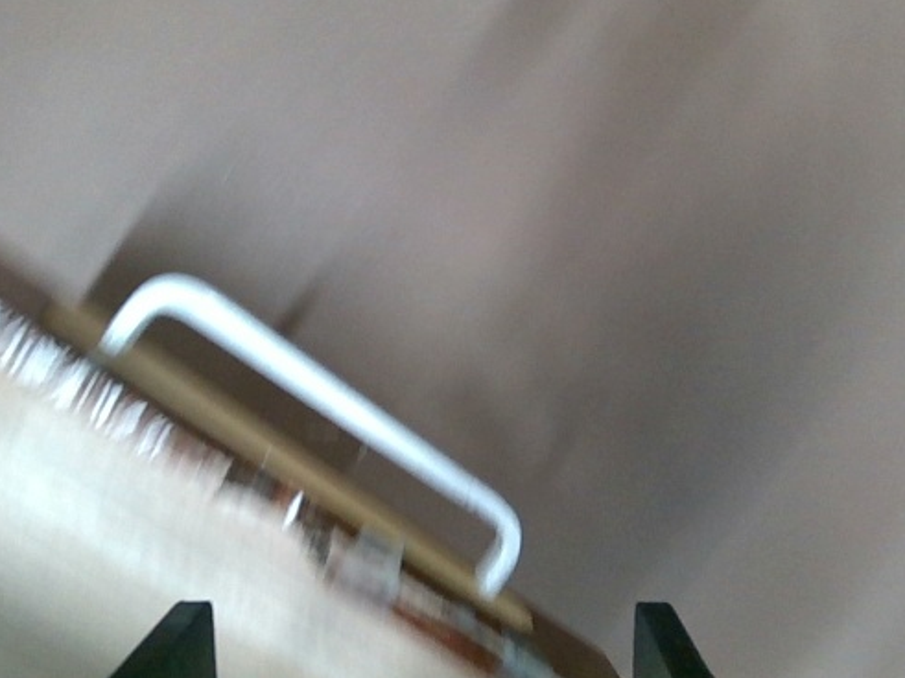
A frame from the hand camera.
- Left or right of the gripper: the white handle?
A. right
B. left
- B
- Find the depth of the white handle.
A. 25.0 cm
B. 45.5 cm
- A
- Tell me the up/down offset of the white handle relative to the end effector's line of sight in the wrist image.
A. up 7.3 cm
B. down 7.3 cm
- A
